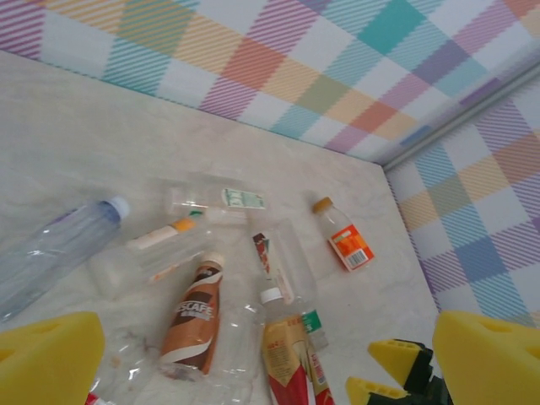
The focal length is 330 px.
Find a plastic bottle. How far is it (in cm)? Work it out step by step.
Pixel: (35, 263)
Edge pixels: (40, 229), (70, 271)
Apparent size = √((70 - 40)² + (271 - 229)²) = 52 px
Actual size ≈ 5.4 cm
Distance = focal length × actual size / apparent size = 330 × 5.4 / 52 = 34.3 cm
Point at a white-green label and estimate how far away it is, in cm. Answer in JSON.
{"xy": [234, 198], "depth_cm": 50.0}
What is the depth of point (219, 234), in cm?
52.7
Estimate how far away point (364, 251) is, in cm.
62.4
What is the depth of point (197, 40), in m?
0.52
